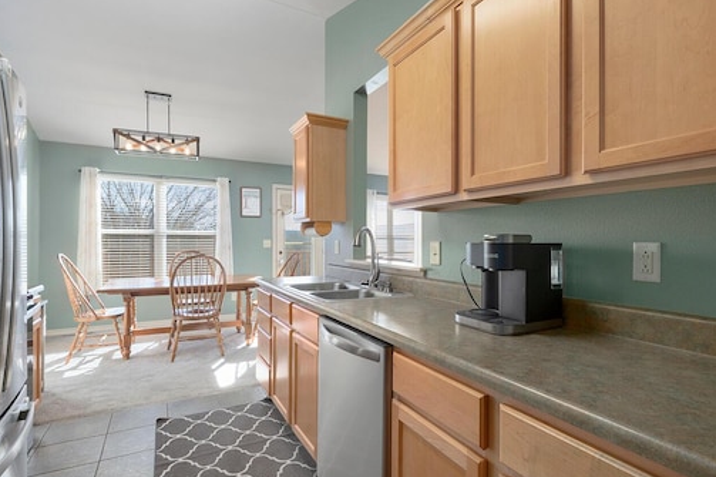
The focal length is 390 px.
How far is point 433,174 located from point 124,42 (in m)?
2.65

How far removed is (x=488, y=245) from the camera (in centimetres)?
119

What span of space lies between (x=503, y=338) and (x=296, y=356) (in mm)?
1224

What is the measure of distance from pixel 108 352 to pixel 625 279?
15.5ft

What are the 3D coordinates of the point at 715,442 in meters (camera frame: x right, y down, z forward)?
(0.53, 0.30, 0.54)

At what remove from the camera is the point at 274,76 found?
344 cm

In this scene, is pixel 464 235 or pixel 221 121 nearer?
pixel 464 235

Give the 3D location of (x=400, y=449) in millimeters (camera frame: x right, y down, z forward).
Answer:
(134, 645, 1177)

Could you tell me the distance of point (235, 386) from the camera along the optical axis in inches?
123

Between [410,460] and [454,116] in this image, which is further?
[454,116]

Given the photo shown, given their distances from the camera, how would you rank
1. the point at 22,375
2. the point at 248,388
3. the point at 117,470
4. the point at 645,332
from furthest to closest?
1. the point at 248,388
2. the point at 117,470
3. the point at 22,375
4. the point at 645,332

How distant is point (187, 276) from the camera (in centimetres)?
494

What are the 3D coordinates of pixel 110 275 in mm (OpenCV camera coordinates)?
(-3265, 489, 5327)

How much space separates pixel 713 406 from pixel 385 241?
4.69 metres

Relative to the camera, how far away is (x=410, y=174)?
168 centimetres

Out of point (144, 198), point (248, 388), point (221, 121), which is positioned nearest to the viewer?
point (248, 388)

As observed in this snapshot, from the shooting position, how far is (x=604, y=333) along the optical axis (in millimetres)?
1146

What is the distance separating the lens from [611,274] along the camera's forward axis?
45.9 inches

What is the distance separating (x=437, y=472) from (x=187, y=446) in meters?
1.75

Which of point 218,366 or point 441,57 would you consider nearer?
point 441,57

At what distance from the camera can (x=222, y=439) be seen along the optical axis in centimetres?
228

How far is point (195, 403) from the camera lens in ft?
9.25

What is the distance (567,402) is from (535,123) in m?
0.77
